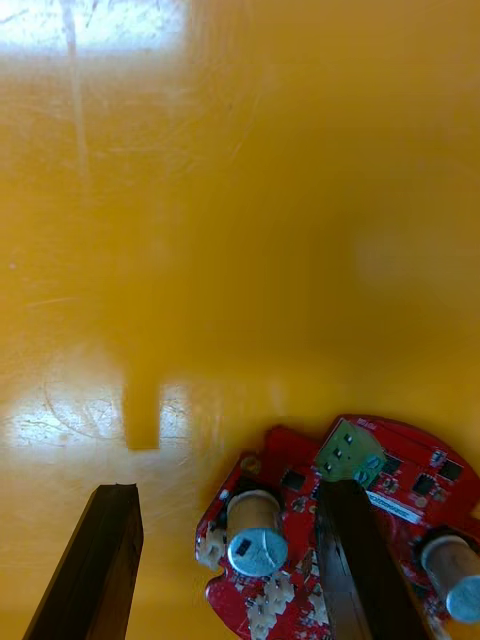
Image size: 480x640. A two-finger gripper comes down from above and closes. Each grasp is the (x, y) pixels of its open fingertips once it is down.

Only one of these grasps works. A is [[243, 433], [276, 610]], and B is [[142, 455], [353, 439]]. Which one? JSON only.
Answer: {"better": "A", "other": "misses"}

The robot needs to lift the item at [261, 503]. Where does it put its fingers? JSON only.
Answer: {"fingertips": [[189, 529], [321, 520]]}

